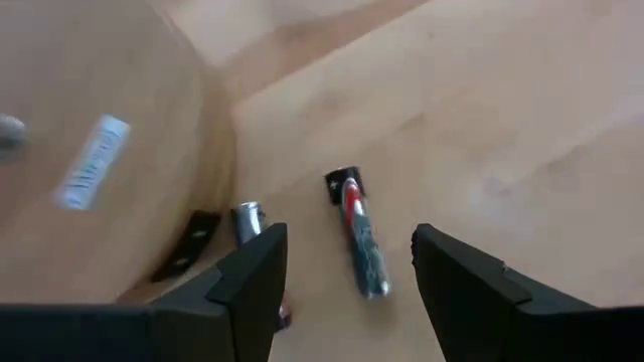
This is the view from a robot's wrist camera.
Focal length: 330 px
[request] In standard image coordinates, is the x value of the round wooden disc greater than half the image width?
[reply] no
[request] In the camera's view, which direction should the gripper travel to reach the round wooden disc, right or left?
[reply] left
[request] If someone viewed this photo upside down, would the black-and-copper battery at <345, 186> look higher than the round wooden disc to them?
[reply] yes
